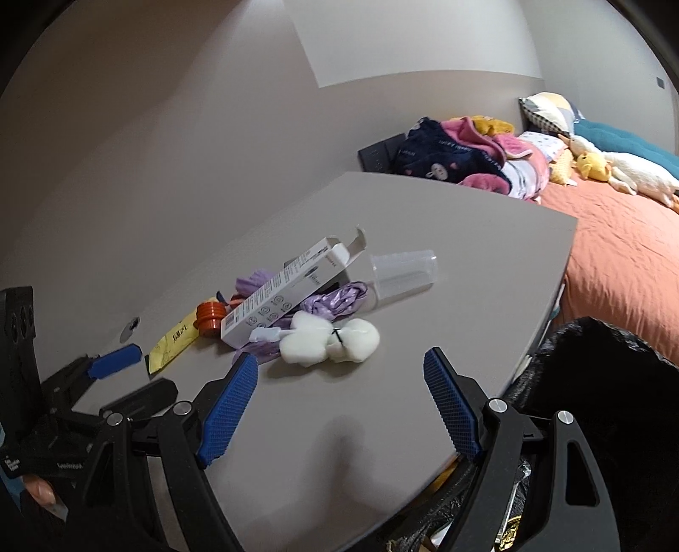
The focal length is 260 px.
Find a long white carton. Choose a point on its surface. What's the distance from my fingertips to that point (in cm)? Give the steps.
Where the fingertips would meet: pixel (342, 358), depth ≈ 12.9 cm
Long white carton: pixel (329, 257), depth ≈ 22.0 cm
Forward = object depth - fingertip depth = 22.0 - 12.9 = 9.1 cm
Right of the fingertips ≈ -1.1 cm
Down from the fingertips ≈ -6.1 cm
Straight-line distance = √(forward² + right² + down²) = √(9.1² + (-1.1)² + (-6.1)²) = 11.0 cm
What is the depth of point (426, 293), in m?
0.230
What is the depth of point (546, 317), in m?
0.171
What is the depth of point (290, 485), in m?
0.138
